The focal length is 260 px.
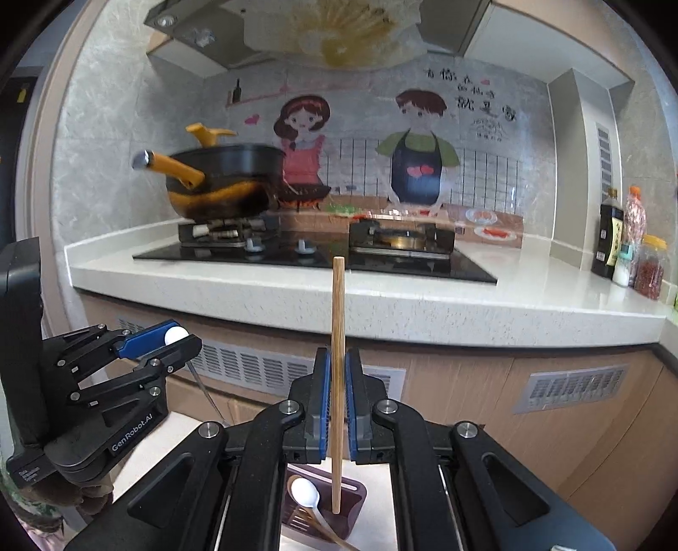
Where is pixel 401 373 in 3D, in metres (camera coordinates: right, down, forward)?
(0.084, 0.111, 0.321)

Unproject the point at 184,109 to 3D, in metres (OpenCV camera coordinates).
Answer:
(-0.589, -0.684, 0.695)

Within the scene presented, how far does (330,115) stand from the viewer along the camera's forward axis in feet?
2.386

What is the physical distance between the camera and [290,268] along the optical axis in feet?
1.198

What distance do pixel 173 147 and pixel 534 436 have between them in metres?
1.301

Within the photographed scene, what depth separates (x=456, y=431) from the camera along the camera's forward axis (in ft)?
0.204

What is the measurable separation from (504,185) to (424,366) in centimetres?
72.5

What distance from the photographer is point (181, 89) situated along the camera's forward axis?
0.634m

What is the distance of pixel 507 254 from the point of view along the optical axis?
59.8cm

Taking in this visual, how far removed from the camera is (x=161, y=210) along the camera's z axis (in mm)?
733

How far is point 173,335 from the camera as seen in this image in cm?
16.9

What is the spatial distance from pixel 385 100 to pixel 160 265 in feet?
2.601

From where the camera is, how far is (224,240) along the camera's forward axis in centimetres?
55.9

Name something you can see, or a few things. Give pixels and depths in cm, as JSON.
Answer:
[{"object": "pale stone counter", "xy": [381, 305], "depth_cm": 27.3}]

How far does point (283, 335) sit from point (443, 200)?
2.214 ft

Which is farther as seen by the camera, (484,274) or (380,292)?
(484,274)

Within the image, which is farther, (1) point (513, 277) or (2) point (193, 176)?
(2) point (193, 176)

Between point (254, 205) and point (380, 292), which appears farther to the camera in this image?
point (254, 205)
